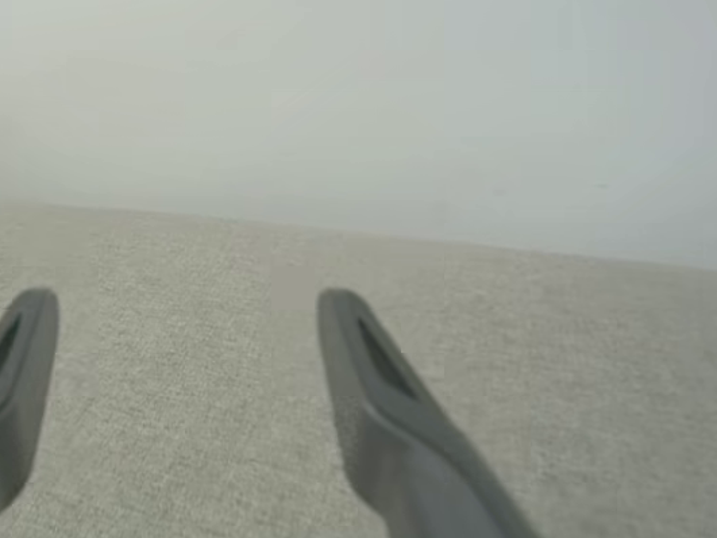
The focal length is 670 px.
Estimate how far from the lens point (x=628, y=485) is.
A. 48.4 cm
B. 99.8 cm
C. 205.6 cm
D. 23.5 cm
D
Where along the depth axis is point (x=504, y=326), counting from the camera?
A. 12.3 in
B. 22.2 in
A
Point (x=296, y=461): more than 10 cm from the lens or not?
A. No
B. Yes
B
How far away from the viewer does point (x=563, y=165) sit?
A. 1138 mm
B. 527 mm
B
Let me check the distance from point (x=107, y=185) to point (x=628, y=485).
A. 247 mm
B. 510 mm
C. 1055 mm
B
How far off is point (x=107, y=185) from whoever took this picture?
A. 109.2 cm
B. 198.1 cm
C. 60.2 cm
C
